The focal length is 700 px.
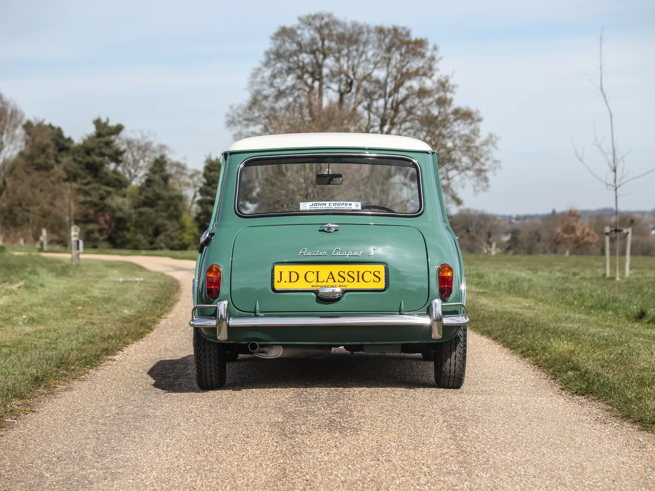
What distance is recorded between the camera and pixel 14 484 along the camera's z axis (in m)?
3.34

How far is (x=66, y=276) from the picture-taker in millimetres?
17217

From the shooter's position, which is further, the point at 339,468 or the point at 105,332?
the point at 105,332

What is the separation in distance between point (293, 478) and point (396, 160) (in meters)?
3.00

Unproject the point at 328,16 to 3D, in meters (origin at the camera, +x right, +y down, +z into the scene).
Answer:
(0.06, -11.83, 36.41)

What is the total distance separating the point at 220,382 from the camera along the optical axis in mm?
5405

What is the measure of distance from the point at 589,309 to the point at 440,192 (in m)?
6.84

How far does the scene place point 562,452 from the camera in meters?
3.80

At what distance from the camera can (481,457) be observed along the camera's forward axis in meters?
3.67

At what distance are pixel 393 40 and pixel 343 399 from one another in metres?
34.3

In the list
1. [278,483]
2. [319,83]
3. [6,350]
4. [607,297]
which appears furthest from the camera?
[319,83]

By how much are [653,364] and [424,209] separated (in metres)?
2.61

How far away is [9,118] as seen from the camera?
4820 centimetres

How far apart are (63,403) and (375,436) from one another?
241cm

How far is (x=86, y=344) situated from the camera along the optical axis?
7.47m

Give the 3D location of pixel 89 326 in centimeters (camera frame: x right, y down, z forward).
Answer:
(-303, 103, 901)

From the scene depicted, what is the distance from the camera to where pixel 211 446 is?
12.7 ft

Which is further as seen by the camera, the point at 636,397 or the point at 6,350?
the point at 6,350

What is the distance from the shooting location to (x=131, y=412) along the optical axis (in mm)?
4774

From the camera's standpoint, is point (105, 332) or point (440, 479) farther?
point (105, 332)

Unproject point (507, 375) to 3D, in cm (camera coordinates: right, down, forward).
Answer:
(153, 111, 597)

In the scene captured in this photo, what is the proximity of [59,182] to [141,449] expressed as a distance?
5912 centimetres

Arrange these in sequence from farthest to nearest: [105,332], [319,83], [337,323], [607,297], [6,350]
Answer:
[319,83] → [607,297] → [105,332] → [6,350] → [337,323]
